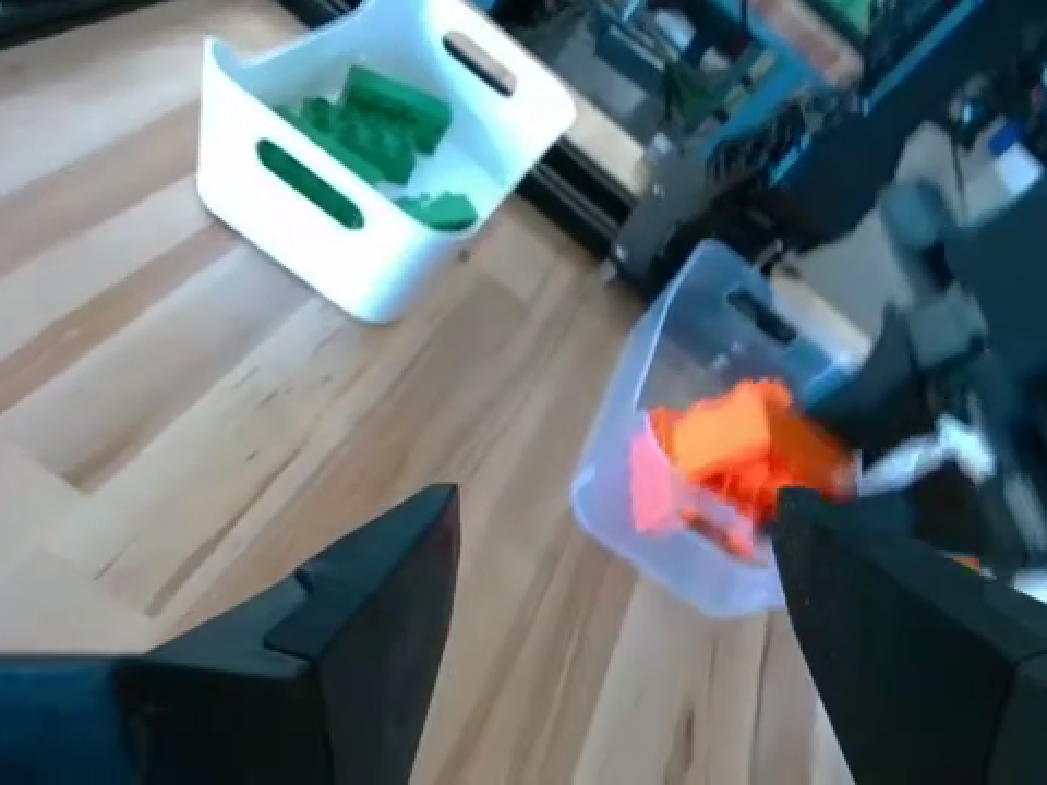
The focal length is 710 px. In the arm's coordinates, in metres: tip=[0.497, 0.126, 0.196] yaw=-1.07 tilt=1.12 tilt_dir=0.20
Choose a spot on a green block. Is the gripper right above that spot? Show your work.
Green block: pixel (378, 94)
Spot straight below the gripper: (297, 775)
Gap right in the image ≈ -0.048 m (measured in the arm's xy plane; from this camera angle, the point appears right of the landing spot)
Gap up in the image ≈ 0.359 m
Image right, in the arm's axes = (cos(yaw), sin(yaw)) = (cos(-1.07), sin(-1.07)) = (0.480, -0.877)
Image up, in the arm's axes = (-sin(yaw), cos(yaw)) = (0.877, 0.480)
Move = gap right × image right + gap up × image up = -0.048 × (0.480, -0.877) + 0.359 × (0.877, 0.480) = (0.292, 0.214) m
Goal = tip + move = (0.497, 0.126) + (0.292, 0.214) = (0.789, 0.340) m
Length of the move = √(0.292² + 0.214²) = 0.362 m
Lined up (within 0.02 m)? 0.362 ≥ 0.02, so no
